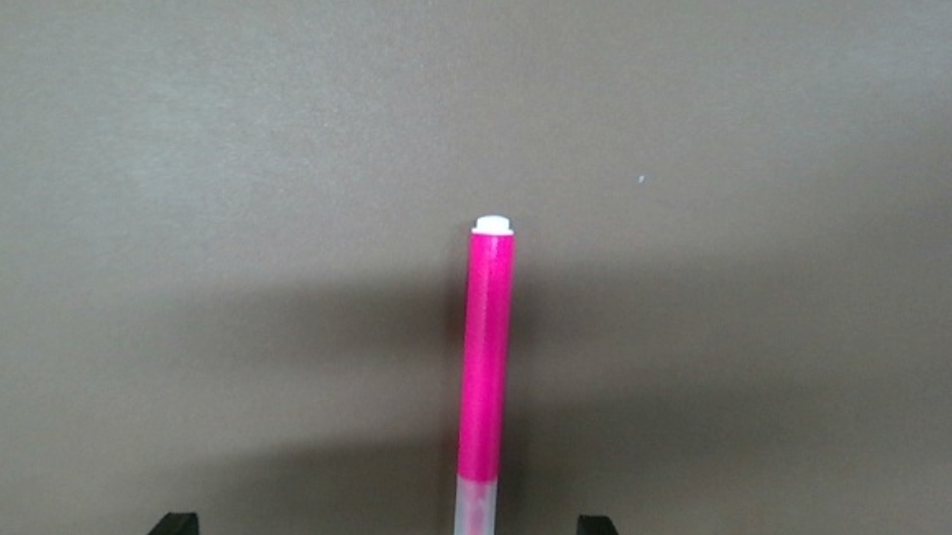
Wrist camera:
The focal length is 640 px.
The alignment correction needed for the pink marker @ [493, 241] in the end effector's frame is 3.2 cm right and 7.3 cm up.
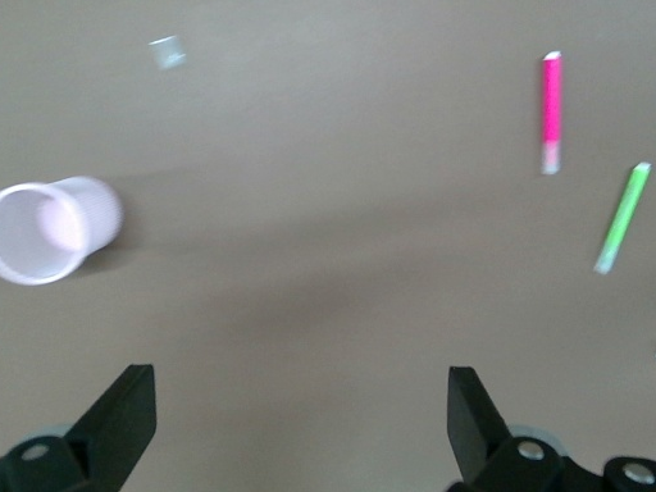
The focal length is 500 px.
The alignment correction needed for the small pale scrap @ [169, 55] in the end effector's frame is 16.1 cm left and 17.0 cm up.
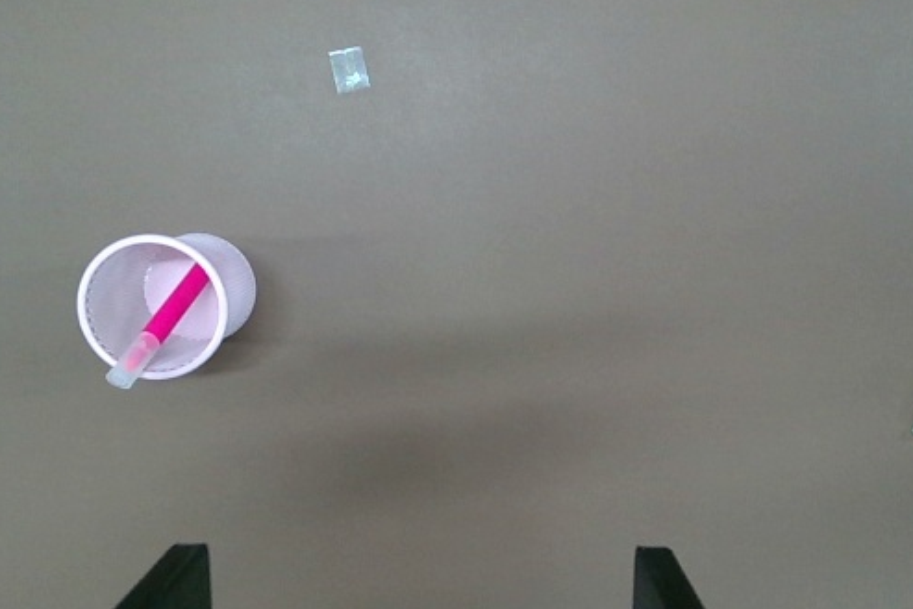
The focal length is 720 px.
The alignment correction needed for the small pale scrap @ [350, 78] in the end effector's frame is 7.8 cm left and 18.5 cm up.
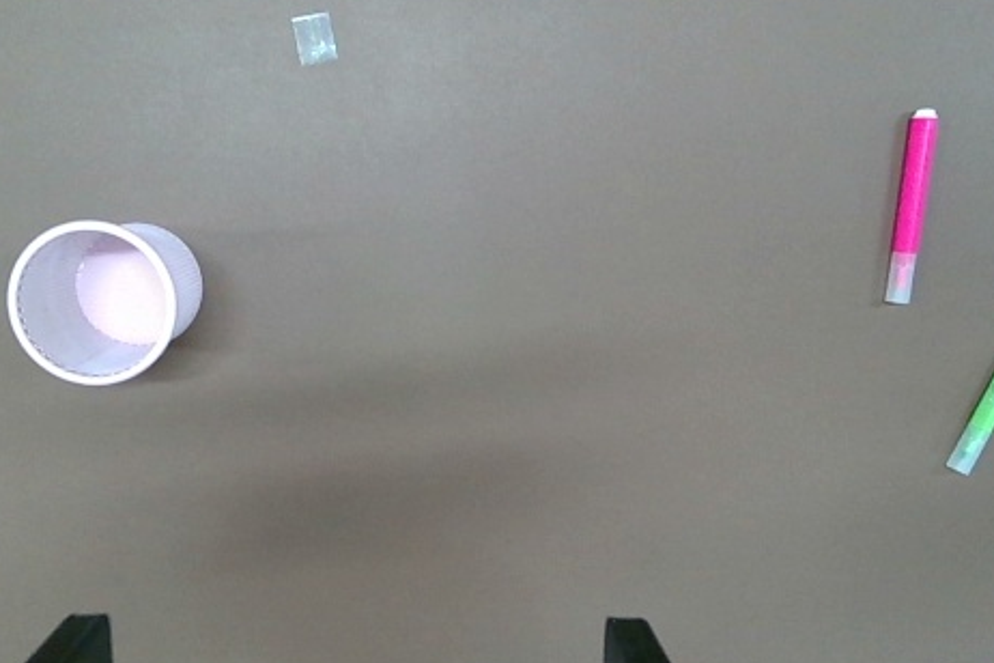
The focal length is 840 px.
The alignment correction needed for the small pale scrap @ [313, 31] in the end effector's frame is 5.4 cm left and 21.4 cm up.
